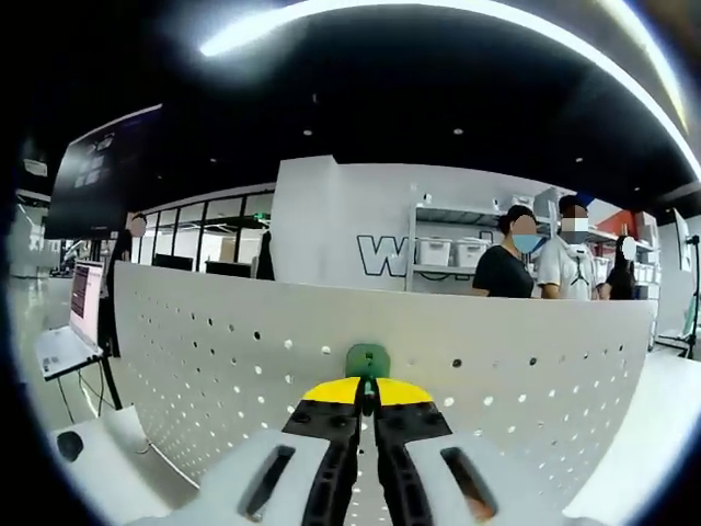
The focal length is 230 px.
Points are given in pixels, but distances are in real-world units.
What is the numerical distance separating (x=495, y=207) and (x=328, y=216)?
1.848 m

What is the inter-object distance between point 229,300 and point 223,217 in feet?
14.233

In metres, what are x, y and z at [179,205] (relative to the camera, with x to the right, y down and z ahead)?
(-4.062, -1.385, 3.742)

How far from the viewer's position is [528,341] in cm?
10.8

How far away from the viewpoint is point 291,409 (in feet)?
0.442

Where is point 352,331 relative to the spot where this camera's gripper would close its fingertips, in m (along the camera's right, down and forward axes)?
(-0.018, -0.019, 0.001)

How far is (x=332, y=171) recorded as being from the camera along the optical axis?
2.719m

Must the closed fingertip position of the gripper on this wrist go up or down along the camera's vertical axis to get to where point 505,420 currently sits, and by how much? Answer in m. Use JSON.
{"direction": "down", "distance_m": 0.044}

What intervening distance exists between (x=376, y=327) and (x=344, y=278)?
2.613 metres

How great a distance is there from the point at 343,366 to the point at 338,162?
10.058 feet

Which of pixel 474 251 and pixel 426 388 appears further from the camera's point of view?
pixel 474 251

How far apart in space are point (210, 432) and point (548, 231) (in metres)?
3.144

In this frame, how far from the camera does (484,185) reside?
2469mm

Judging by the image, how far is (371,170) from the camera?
2.740m

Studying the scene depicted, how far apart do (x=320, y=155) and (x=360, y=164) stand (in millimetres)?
540

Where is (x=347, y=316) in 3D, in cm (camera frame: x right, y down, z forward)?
(-0.9, 2.7, 13.0)

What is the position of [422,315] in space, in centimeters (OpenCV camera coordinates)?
(3.2, 2.5, 12.2)

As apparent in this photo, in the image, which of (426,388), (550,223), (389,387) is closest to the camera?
(389,387)

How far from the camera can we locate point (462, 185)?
2522 mm

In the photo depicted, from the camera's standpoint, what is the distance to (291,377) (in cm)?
13.6

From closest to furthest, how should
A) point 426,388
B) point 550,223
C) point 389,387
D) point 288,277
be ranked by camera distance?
point 389,387 < point 426,388 < point 550,223 < point 288,277

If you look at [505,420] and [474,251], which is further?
[474,251]

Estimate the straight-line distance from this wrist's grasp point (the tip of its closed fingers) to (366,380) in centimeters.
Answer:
1.8

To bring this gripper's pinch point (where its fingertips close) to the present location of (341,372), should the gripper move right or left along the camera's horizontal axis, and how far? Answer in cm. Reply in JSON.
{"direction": "left", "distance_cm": 2.5}

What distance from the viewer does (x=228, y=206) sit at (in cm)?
358.7

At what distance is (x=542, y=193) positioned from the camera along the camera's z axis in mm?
2035

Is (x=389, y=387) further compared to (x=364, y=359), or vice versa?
(x=364, y=359)
